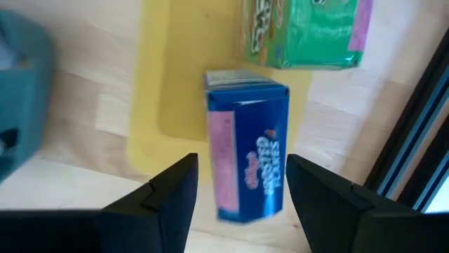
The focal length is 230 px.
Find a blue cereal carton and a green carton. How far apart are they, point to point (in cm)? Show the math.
Blue cereal carton: pixel (250, 147), depth ≈ 10.7 cm
Green carton: pixel (302, 31), depth ≈ 10.0 cm
Difference in the image plane ≈ 5.6 cm
Depth difference = 10.7 - 10.0 = 0.7 cm
Straight-line distance = sqrt(difference in the image plane^2 + depth difference^2) = sqrt(5.6^2 + 0.7^2) = 5.6 cm
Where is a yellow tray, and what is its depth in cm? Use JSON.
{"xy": [151, 83], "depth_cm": 22.2}
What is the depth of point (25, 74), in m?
0.207
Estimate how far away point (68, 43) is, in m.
0.206
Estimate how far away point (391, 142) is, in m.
0.259
